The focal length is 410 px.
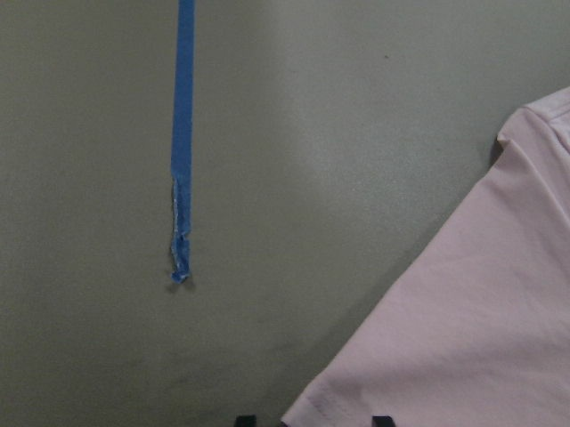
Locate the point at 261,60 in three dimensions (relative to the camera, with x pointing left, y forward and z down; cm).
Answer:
(1.4, 24.3, -9.1)

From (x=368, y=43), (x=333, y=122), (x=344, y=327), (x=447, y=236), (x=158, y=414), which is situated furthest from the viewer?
(x=368, y=43)

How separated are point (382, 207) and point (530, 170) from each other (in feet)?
0.288

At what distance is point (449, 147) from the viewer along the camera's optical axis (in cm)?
22.6

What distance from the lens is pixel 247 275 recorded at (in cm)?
18.3

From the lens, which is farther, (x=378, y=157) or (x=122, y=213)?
(x=378, y=157)

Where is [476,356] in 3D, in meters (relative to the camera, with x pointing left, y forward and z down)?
(-0.081, 0.176, 0.060)

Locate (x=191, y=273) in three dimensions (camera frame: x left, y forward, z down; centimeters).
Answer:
(4.1, 18.1, 2.5)

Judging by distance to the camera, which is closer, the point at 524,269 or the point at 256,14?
the point at 524,269

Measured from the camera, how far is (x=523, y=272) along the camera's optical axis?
0.196 metres

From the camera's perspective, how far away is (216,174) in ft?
0.673

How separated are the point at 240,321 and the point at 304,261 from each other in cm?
3.9

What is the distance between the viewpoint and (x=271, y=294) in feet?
0.591

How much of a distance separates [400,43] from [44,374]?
0.258 m

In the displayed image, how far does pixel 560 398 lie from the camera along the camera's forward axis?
171mm

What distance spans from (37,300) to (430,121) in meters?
0.213

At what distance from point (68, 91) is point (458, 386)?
0.237 m

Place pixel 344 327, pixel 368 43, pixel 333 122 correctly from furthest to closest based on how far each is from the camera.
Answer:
pixel 368 43 > pixel 333 122 > pixel 344 327

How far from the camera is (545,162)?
0.226 metres

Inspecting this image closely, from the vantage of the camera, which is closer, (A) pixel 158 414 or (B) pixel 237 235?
(A) pixel 158 414

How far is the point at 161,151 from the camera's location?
0.209 metres

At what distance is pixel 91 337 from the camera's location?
0.544 ft
